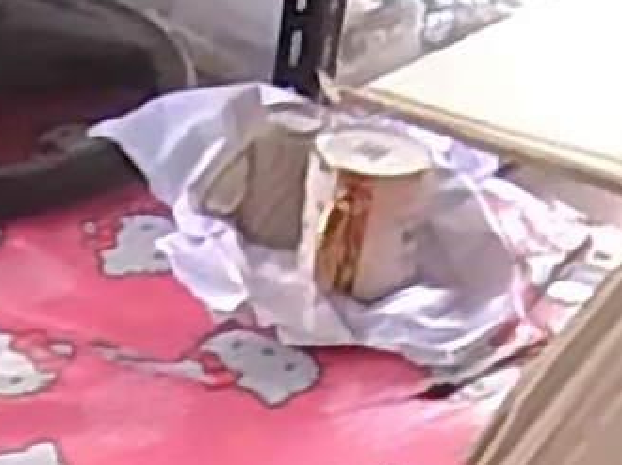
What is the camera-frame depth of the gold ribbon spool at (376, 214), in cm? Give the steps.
Opposite edges: (367, 125), (367, 304)
True size across the line of sight ≈ 11.9 cm
Size in the image = 304 − 125 = 179 px
Focal length ≈ 1460 px
Distance from the camera = focal length × true size / size in the image = 1460 × 11.9 / 179 = 97.1 cm
